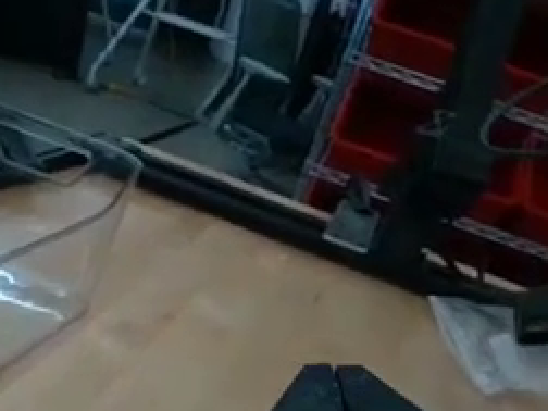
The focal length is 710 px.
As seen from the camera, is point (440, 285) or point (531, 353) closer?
point (531, 353)

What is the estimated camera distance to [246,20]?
11.218 feet

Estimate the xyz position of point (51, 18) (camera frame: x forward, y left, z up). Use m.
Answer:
(5.000, 1.543, 1.281)

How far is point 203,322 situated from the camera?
1.723ft

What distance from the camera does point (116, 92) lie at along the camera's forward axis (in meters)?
5.188

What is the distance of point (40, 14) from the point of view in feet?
16.200

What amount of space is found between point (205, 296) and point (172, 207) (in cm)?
20.5

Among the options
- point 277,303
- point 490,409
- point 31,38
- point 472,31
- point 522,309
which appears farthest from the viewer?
point 31,38

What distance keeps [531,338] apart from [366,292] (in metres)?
0.210

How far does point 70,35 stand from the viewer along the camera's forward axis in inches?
200.79

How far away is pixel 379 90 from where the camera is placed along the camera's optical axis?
82.35 inches

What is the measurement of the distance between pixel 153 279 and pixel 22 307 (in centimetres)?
12.7

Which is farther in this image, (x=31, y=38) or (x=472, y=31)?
(x=31, y=38)

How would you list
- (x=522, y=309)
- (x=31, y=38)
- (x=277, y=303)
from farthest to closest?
1. (x=31, y=38)
2. (x=277, y=303)
3. (x=522, y=309)

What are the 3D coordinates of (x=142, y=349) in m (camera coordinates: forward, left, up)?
(0.463, 0.088, -0.096)

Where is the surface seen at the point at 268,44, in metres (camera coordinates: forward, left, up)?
(3.301, 0.026, 0.725)

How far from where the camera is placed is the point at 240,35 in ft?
11.133

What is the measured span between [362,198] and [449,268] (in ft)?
0.482

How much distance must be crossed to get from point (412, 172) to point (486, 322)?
16.6cm

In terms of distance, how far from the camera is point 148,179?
2.578 ft

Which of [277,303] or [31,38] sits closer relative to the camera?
[277,303]

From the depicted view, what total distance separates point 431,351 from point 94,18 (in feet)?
17.155

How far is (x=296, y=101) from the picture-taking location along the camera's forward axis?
335.7 cm
